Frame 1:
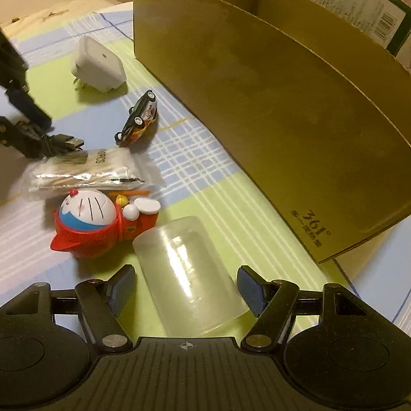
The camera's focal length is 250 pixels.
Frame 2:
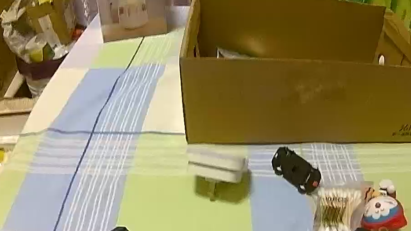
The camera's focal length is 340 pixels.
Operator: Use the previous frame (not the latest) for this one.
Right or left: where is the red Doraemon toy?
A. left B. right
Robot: A
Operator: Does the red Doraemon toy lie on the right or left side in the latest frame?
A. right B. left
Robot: A
